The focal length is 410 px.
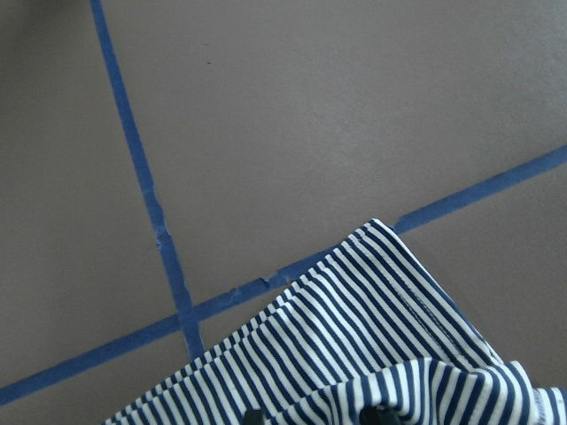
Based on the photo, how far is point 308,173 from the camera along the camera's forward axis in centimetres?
26.9

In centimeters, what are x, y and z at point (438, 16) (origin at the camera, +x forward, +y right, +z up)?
(31.5, 11.9, 15.0)

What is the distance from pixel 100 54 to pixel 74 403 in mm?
273

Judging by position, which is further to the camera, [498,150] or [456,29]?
[456,29]

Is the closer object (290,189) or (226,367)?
(226,367)

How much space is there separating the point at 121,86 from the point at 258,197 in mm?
158

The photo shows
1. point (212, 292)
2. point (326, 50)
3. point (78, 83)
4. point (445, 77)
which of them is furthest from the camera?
point (78, 83)

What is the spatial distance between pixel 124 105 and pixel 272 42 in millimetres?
126

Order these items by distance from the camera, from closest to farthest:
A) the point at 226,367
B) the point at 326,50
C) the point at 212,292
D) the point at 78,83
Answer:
the point at 226,367, the point at 212,292, the point at 326,50, the point at 78,83

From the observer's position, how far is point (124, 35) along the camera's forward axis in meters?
0.355

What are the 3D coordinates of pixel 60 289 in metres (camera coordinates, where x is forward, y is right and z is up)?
(0.255, -0.140, -0.049)

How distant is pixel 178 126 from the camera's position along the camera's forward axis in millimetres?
302

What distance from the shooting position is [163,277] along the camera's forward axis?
250mm

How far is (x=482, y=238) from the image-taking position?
234mm

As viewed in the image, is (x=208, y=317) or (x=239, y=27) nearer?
(x=208, y=317)

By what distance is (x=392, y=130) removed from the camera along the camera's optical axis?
0.275 metres

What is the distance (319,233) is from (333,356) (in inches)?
2.86

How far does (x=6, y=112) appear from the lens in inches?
13.13

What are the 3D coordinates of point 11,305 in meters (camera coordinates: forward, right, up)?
(0.255, -0.171, -0.059)

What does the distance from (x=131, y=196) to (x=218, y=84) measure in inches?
4.25

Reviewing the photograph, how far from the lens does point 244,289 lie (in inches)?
9.43

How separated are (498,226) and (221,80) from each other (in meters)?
0.219

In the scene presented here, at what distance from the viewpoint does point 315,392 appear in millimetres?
192
